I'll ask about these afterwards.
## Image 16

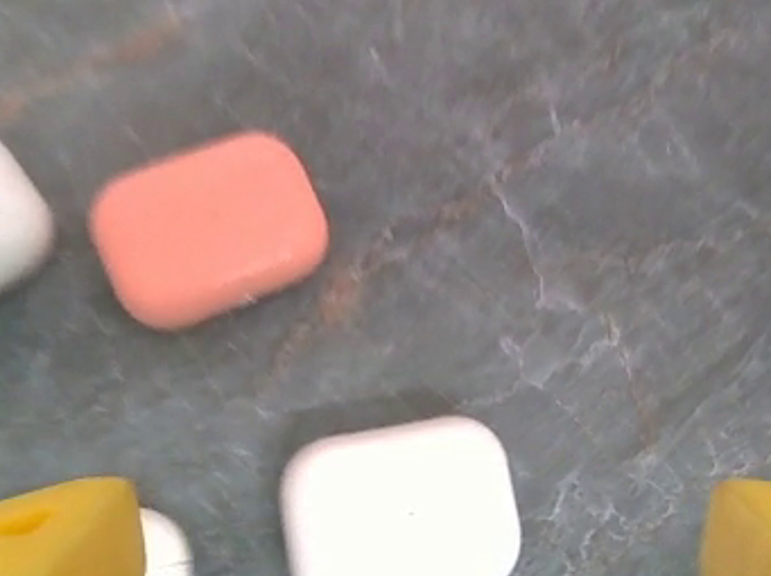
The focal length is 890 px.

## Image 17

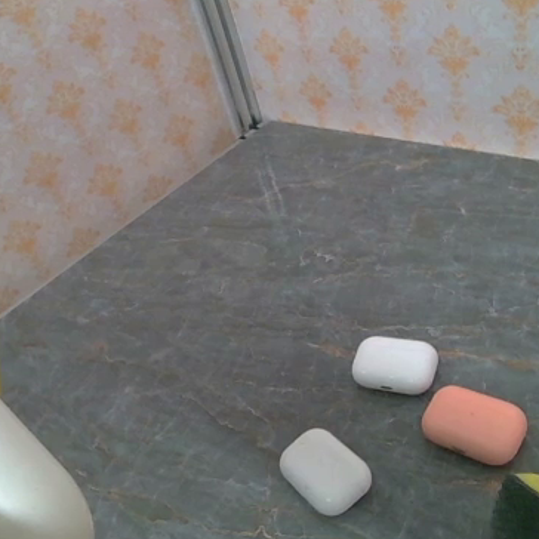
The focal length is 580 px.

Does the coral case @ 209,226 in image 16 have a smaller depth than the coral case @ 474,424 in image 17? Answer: Yep
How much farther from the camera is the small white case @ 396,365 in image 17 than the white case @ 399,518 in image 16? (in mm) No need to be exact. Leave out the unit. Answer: 205
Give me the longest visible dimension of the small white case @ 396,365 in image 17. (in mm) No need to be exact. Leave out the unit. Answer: 59
